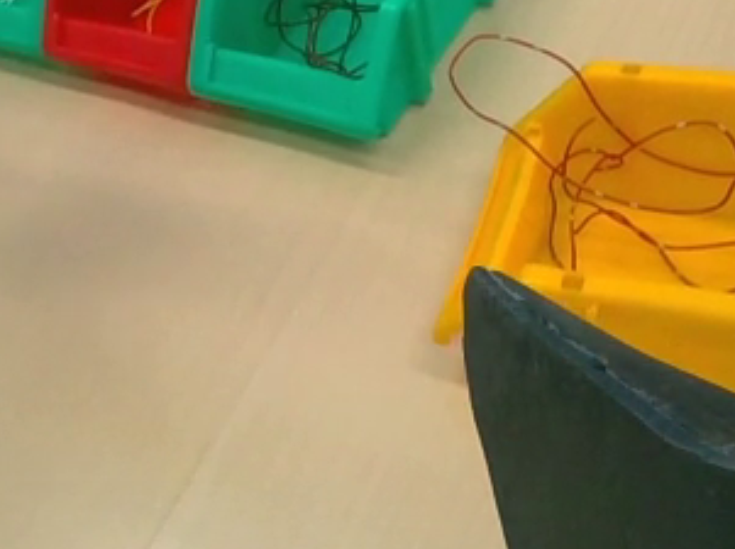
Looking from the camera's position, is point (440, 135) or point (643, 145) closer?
point (643, 145)

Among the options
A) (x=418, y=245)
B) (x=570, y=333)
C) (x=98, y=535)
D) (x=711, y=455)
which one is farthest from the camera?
(x=418, y=245)

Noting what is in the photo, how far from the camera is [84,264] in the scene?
500mm

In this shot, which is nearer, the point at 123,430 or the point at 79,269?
the point at 123,430

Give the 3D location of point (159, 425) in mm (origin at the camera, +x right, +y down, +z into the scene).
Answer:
(-93, 68, 433)

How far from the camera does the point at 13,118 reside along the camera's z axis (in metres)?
0.59

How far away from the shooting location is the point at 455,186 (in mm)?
492

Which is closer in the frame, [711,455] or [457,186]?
[711,455]

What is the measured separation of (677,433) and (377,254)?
382 mm

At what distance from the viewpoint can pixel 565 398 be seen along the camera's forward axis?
0.375 feet

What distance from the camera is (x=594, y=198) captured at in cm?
45.3

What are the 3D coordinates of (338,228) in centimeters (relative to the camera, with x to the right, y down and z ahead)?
(-1.6, -2.4, 48.7)

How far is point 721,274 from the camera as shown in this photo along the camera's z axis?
0.43 meters

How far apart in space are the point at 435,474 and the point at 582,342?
29.0 cm

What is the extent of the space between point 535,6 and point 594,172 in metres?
0.17

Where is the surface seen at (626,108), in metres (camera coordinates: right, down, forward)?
(0.107, -0.070, 0.418)

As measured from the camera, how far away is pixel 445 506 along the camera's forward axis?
1.281 feet

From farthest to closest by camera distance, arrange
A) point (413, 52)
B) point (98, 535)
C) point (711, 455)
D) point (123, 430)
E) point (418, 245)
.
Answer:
point (413, 52), point (418, 245), point (123, 430), point (98, 535), point (711, 455)

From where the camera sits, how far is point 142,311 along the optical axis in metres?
0.47

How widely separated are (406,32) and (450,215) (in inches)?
3.83

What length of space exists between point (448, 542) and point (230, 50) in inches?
11.53

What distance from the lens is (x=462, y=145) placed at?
51.0cm

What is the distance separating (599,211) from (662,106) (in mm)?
59
